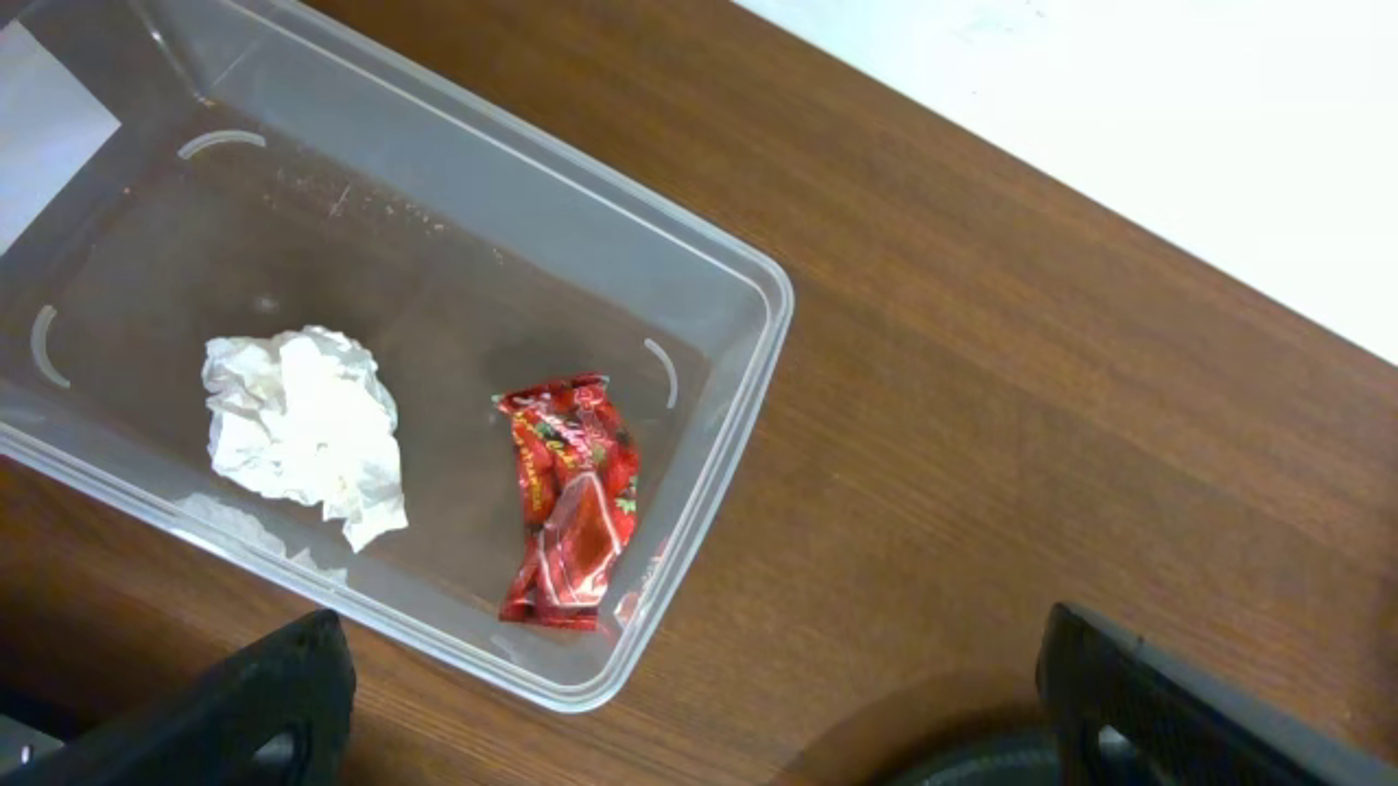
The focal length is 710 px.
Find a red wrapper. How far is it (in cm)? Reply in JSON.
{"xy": [575, 450], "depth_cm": 32.1}
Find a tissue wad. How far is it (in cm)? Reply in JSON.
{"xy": [302, 446], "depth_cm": 29.5}
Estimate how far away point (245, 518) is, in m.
0.300
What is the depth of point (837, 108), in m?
0.438
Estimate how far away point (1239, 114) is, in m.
0.375
